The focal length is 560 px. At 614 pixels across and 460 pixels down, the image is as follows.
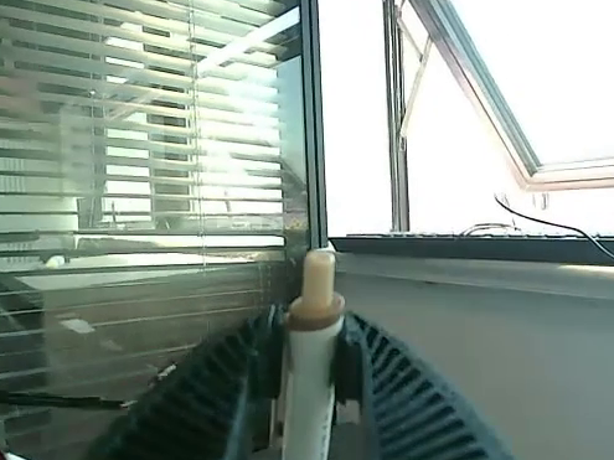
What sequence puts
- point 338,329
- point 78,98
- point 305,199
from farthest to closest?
point 305,199
point 78,98
point 338,329

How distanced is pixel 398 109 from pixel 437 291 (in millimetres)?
369

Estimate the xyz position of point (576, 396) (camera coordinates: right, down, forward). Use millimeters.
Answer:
(267, 165, 547)

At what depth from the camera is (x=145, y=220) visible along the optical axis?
73.7 cm

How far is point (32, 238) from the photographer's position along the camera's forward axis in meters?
0.673

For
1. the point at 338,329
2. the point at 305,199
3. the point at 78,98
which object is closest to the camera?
the point at 338,329

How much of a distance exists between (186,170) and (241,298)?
0.194 metres

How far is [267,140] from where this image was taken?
833 millimetres

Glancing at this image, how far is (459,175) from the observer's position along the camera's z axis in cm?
98.4

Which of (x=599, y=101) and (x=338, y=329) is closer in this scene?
(x=338, y=329)

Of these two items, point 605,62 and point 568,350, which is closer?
point 568,350

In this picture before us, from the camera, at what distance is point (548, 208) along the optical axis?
0.842 meters

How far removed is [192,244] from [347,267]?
0.699 feet

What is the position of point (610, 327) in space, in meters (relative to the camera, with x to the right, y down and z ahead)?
(0.282, 0.091, 0.507)

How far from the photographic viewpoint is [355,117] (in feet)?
2.932

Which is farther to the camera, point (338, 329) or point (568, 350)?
point (568, 350)

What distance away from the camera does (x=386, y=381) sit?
10.1 cm

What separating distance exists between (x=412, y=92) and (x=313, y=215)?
10.92 inches

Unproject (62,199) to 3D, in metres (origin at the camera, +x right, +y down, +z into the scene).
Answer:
(-0.290, -0.037, 0.688)

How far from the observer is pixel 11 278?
0.657 metres

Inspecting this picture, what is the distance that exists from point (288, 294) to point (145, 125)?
12.22 inches

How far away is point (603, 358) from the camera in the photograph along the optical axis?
51.8cm

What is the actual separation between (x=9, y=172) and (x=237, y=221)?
0.286 metres
